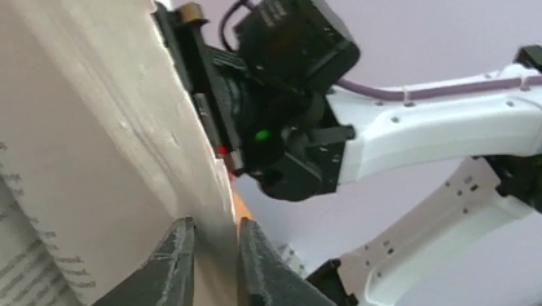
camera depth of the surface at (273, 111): 37.9 centimeters.
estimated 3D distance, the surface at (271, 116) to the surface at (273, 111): 0.4 centimeters.
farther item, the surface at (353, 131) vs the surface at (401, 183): The surface at (401, 183).
